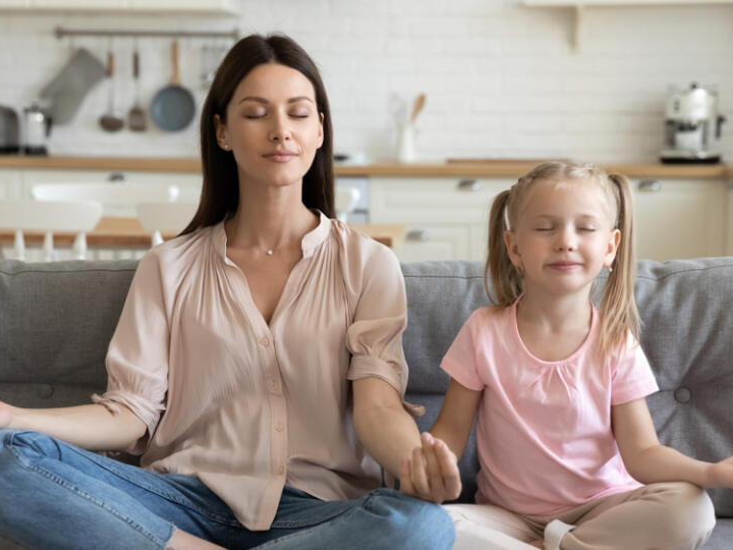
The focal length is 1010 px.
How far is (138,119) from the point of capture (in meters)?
4.98

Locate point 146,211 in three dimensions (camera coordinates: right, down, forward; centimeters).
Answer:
(-60, -17, 273)

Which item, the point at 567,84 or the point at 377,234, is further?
the point at 567,84

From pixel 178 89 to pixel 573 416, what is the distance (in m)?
3.81

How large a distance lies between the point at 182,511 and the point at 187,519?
0.01m

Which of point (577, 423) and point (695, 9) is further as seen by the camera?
point (695, 9)

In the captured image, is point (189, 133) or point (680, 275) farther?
point (189, 133)

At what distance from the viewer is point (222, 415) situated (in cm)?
162

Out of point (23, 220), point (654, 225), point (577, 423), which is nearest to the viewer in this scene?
point (577, 423)

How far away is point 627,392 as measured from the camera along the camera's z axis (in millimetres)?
1542

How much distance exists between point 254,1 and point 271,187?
3.40m

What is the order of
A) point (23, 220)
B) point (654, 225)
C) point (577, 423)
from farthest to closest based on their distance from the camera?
point (654, 225) > point (23, 220) > point (577, 423)

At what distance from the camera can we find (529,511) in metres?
1.56

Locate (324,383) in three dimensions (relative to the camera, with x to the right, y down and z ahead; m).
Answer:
(-0.07, 0.17, 1.60)

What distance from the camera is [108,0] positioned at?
460 centimetres

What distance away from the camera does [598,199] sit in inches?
60.0

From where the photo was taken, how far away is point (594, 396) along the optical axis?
1548 mm

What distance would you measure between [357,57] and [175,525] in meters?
3.65

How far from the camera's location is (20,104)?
5.02 m

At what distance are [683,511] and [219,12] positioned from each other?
3986mm

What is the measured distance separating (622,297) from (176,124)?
371 cm

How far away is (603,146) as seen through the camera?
4.78 m

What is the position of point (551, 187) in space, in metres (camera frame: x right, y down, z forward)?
(0.28, -0.13, 1.52)
